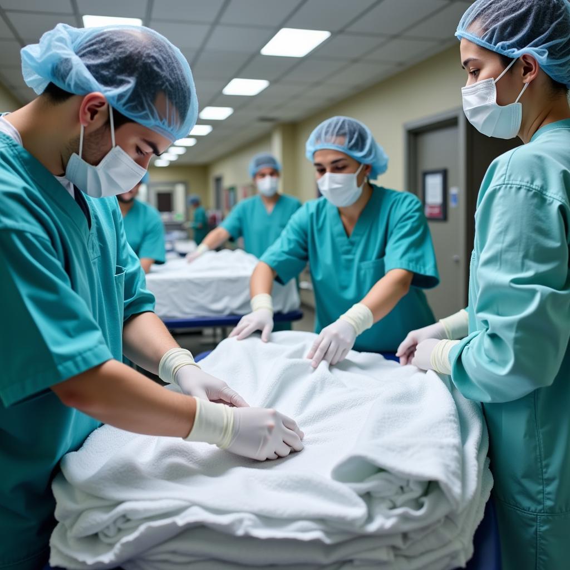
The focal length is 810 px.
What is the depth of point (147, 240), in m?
3.36
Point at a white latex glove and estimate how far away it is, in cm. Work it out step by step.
Position in the image: (264, 434)
Endpoints: (234, 430), (301, 438)
Span in the image = √((301 − 234)² + (438 − 430)²) = 67 px
Real span ≈ 10.6 cm
Distance = focal length × real span / span in the image = 810 × 10.6 / 67 = 128.1 cm
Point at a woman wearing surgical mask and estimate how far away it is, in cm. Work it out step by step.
Position in the image: (352, 252)
Endpoints: (341, 359), (355, 120)
Span in the image = √((355 − 341)² + (359 − 120)²) = 239 px
Real span ≈ 66.8 cm
Distance = focal length × real span / span in the image = 810 × 66.8 / 239 = 226.4 cm
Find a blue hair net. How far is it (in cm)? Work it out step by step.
Position in the image: (118, 73)
Endpoints: (26, 46), (197, 99)
Span in the image = √((197 − 26)² + (99 − 46)²) = 179 px
Real span ≈ 27.9 cm
Distance = focal length × real span / span in the image = 810 × 27.9 / 179 = 126.3 cm
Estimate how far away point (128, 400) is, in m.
1.16
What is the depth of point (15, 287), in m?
1.12
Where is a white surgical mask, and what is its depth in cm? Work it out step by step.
Position in the image: (105, 171)
Endpoints: (65, 170), (145, 171)
Span in the image = √((145 − 65)² + (171 − 170)²) = 80 px
Real span ≈ 13.0 cm
Distance = focal length × real span / span in the image = 810 × 13.0 / 80 = 131.6 cm
